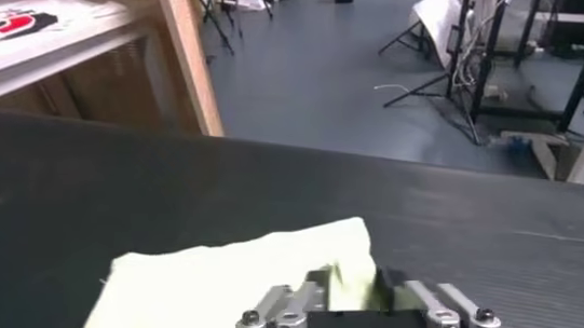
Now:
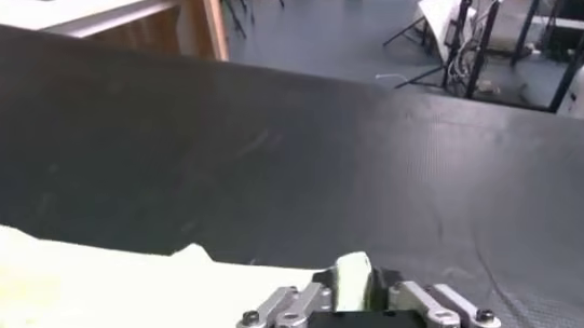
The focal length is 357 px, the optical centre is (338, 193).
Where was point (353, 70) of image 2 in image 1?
[349, 83]
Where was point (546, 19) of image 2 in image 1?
[548, 15]
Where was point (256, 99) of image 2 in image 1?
[216, 208]
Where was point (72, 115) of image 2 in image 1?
out of view
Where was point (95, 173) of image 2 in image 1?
out of view
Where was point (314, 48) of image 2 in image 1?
[307, 61]
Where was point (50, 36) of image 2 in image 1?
out of view
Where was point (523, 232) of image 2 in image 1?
out of view
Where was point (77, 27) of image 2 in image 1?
[1, 79]
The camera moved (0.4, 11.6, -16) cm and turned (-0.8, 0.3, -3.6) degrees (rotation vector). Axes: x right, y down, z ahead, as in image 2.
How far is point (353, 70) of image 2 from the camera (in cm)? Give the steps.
Same point in image 1: (349, 83)
Lens distortion: small
Corrected for the turn = (349, 83) rotated by (0.8, -0.3, 3.6) degrees = (354, 78)
Shift in y = 78 − 70 = 8 px, too small to triangulate
Depth by eye ≈ 267.2 cm
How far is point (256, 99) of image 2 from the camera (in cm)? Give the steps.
Same point in image 1: (216, 208)
Lens distortion: small
Corrected for the turn = (216, 208) rotated by (0.8, -0.3, 3.6) degrees = (213, 195)
Shift in y = 195 − 99 = 96 px
Pixels from centre = 195 − 193 = 2 px
Depth = (focal length × move down − pixels from centre × move ahead) / shift = (357 × 11.6 − 2 × (-16)) / 96 = (4141.2 − (-32)) / 96 = 4173.2 / 96 = 43.5 cm
